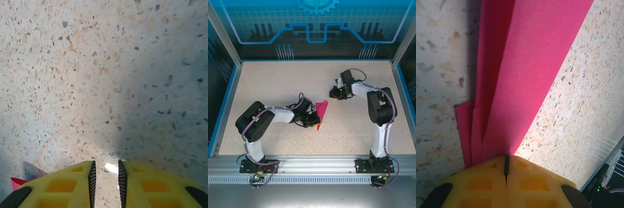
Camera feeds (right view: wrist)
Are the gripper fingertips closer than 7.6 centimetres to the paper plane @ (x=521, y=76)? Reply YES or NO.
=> YES
